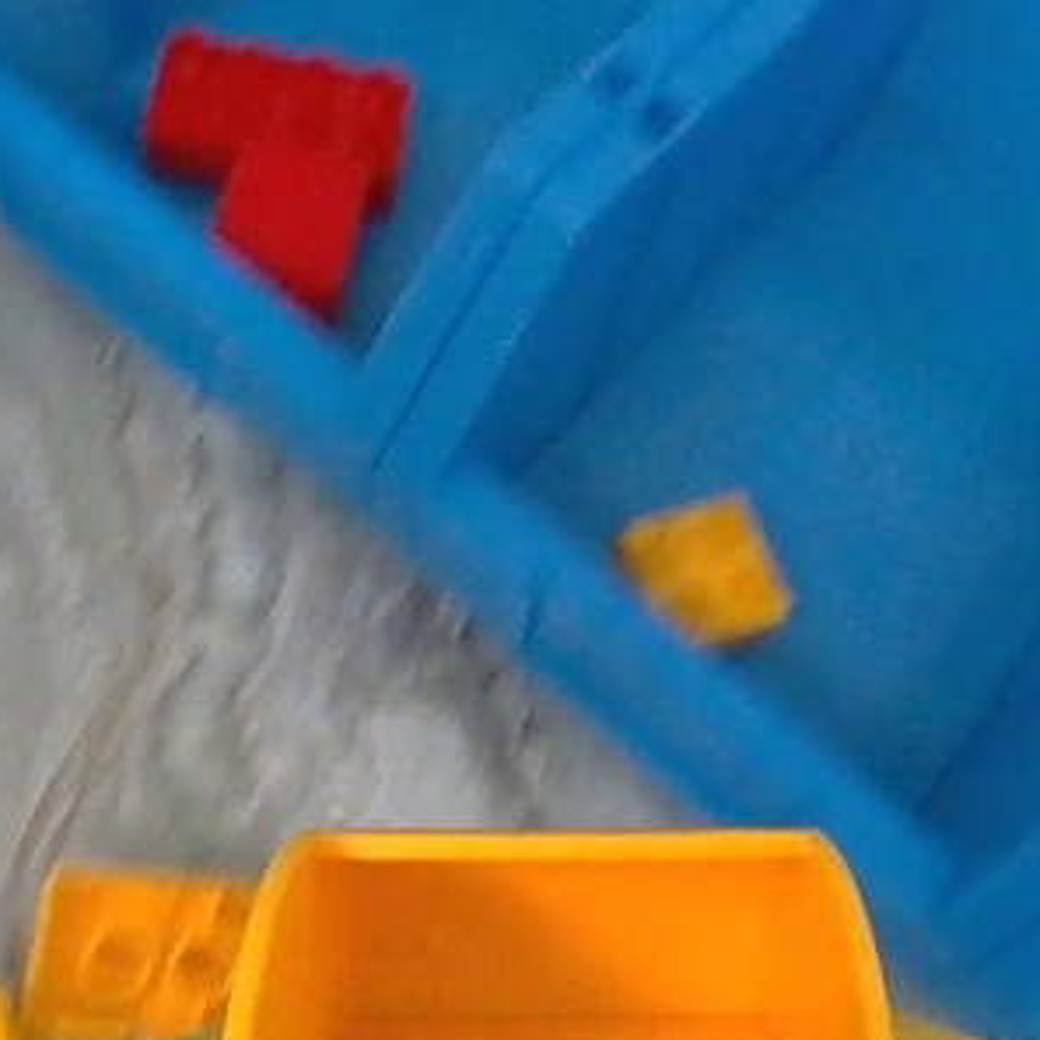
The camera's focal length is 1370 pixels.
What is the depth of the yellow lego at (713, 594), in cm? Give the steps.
Real span ≈ 3.4 cm
Opposite edges: (675, 510), (735, 641)
Apparent span = √((735 − 675)² + (641 − 510)²) = 144 px
Distance = focal length × real span ÷ apparent span = 1370 × 3.4 ÷ 144 = 32.3 cm
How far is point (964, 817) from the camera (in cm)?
28.7
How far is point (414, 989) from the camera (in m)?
0.09
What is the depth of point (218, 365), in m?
0.30
